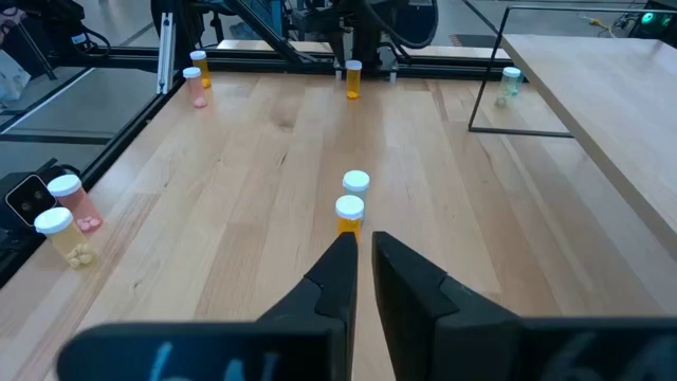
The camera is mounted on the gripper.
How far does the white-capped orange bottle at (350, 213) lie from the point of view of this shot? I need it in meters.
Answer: I'd estimate 0.313 meters.
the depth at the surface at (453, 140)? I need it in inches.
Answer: Depth: 20.4 inches.
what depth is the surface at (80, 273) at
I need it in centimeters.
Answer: About 32.7 centimeters.
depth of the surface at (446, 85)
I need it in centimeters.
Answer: The camera is 66.9 centimeters from the surface at (446, 85).
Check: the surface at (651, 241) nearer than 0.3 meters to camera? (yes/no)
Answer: no
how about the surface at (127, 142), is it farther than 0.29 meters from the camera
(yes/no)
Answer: yes
